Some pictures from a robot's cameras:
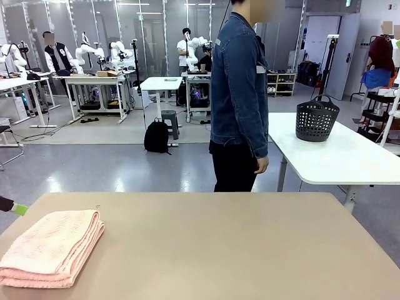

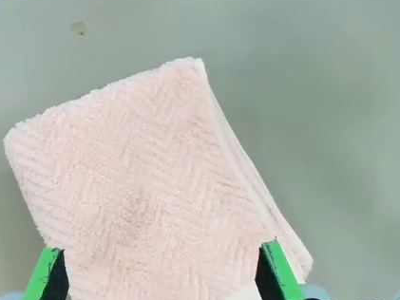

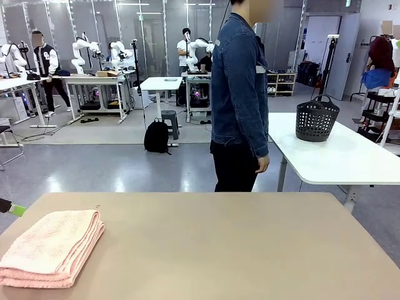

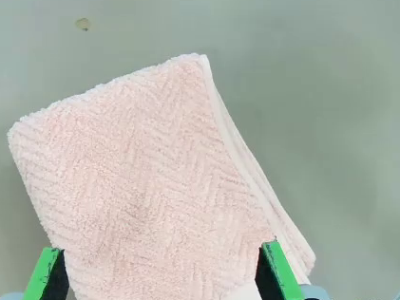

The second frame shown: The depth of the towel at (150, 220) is 266 millimetres.
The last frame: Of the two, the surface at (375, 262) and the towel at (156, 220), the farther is the surface at (375, 262).
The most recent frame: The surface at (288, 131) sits 411 millimetres from the camera.
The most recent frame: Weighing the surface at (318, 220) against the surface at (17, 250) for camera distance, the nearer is the surface at (17, 250).
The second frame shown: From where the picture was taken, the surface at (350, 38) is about 530 millimetres away.
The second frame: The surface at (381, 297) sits 380 millimetres from the camera.
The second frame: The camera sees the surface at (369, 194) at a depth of 426 millimetres.
